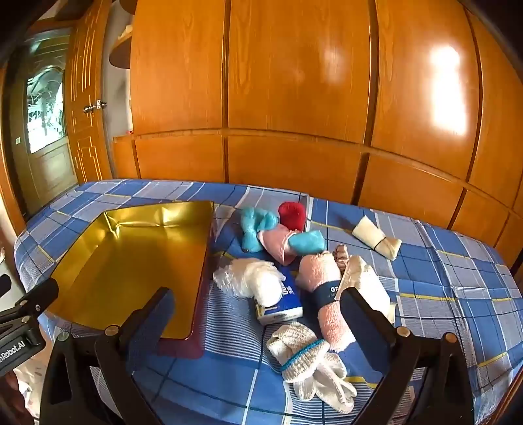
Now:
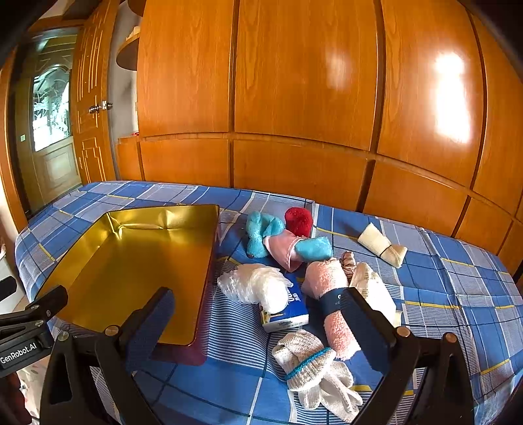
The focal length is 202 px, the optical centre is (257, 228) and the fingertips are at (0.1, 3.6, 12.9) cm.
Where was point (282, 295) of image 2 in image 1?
[276, 288]
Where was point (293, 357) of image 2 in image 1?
[287, 349]
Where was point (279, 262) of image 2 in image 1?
[273, 256]
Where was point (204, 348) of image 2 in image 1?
[202, 341]
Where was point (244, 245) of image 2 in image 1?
[238, 240]
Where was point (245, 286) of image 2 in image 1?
[240, 281]
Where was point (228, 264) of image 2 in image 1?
[223, 259]
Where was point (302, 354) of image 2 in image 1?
[295, 346]
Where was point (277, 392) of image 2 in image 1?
[273, 383]
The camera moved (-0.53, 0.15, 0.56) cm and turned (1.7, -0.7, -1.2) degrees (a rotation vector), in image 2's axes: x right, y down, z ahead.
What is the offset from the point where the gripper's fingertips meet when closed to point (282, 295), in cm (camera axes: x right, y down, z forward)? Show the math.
Same point in image 1: (276, 288)
Lens distortion: small
Without the rotation = (276, 288) rotated by (-1.7, 0.7, 1.2) degrees = (277, 295)
Shift in x = 277 - 282 = -5 px, too small to triangulate
Estimated depth ≈ 20.0 cm
Right of the camera ≈ 2.6 cm
Down from the camera ≈ 6.9 cm
From the fingertips = (right, down, depth) - fingertips = (2.6, 6.9, 20.0) - (0.1, 3.6, 12.9) = (2.5, 3.3, 7.1) cm
Would the fingertips close on that exact spot? no
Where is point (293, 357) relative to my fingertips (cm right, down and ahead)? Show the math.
Same point in image 1: (287, 349)
Lens distortion: too large to triangulate
Estimated depth ≈ 15.2 cm
Right of the camera ≈ 3.2 cm
Down from the camera ≈ 11.6 cm
From the fingertips = (right, down, depth) - fingertips = (3.2, 11.6, 15.2) - (0.1, 3.6, 12.9) = (3.1, 8.0, 2.3) cm
Would the fingertips close on that exact spot? no
